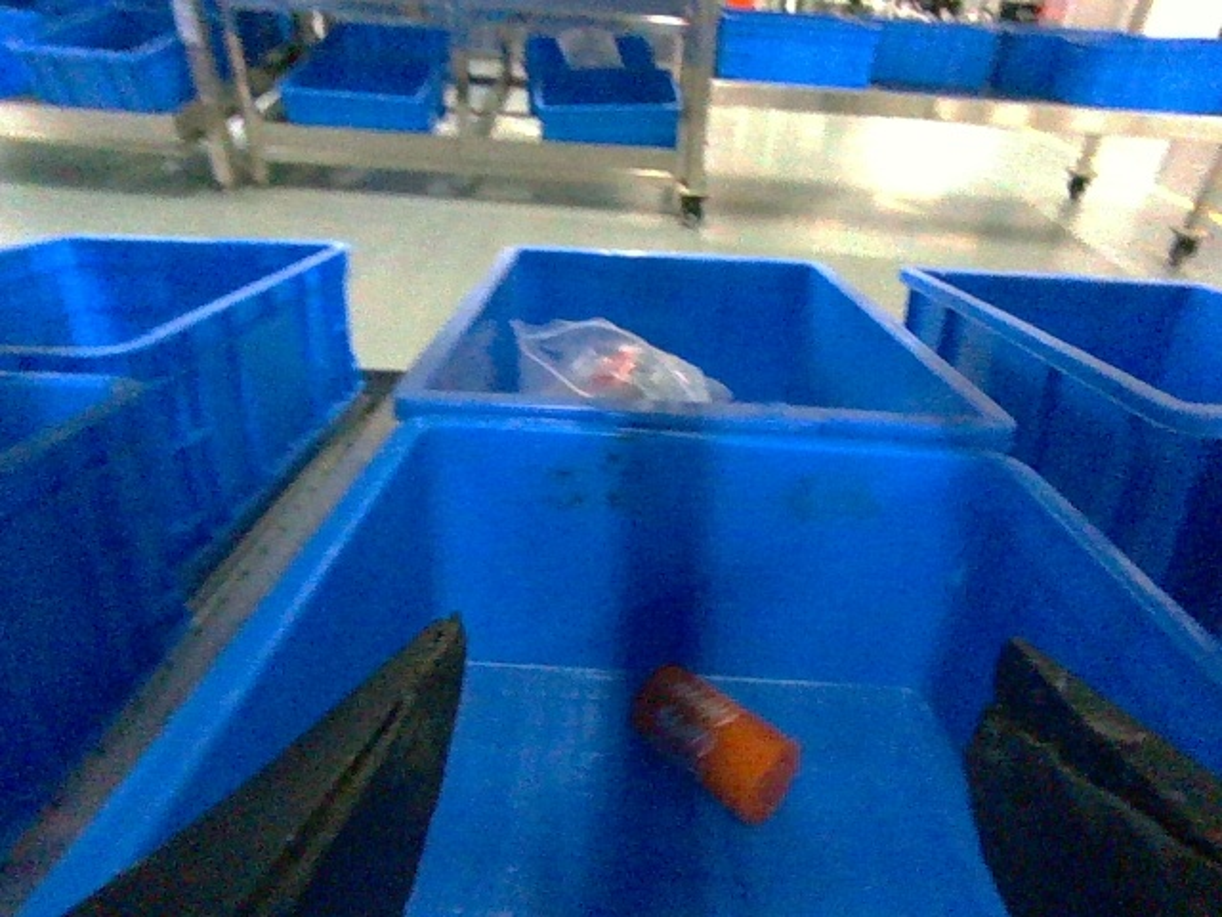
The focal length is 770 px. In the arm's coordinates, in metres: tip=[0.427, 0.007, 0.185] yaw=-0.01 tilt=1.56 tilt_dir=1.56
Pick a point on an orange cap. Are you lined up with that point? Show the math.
Orange cap: at (720, 742)
Where the gripper would land, going straight down: below the image
Error right in the image: about 0.047 m
Error up in the image: about 0.185 m
Image right, in the arm's axes = (cos(yaw), sin(yaw)) = (cos(-0.01), sin(-0.01)) = (1.000, -0.010)
Image up, in the arm's axes = (-sin(yaw), cos(yaw)) = (0.010, 1.000)
Move = error right * image right + error up * image up = 0.047 * (1.000, -0.010) + 0.185 * (0.010, 1.000) = (0.049, 0.185) m
Target = tip + move = (0.427, 0.007) + (0.049, 0.185) = (0.476, 0.192) m
Length of the move = sqrt(0.049^2 + 0.185^2) = 0.191 m
Lined up (within 0.02 m)? 0.191 >= 0.02, so no
